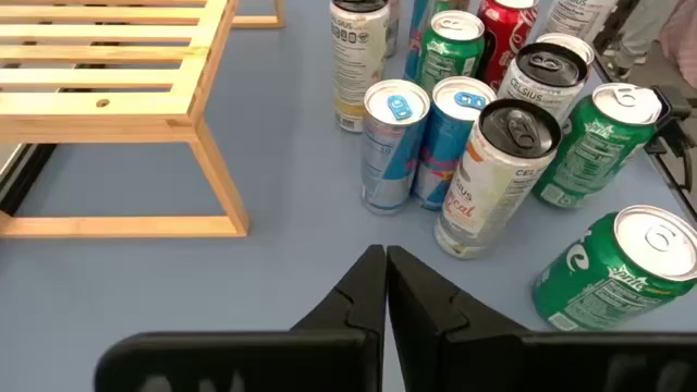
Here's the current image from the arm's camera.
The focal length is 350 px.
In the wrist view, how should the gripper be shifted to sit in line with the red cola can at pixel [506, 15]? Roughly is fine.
16 centimetres to the right, 11 centimetres up
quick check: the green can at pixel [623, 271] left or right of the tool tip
Right
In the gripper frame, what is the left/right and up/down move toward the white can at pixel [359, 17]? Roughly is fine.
0 centimetres to the left, 10 centimetres up
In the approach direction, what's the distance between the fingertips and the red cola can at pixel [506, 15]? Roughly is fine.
34 centimetres
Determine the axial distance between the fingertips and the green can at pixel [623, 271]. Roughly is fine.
10 centimetres
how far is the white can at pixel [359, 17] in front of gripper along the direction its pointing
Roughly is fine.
25 centimetres
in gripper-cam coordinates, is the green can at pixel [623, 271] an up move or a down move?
Down
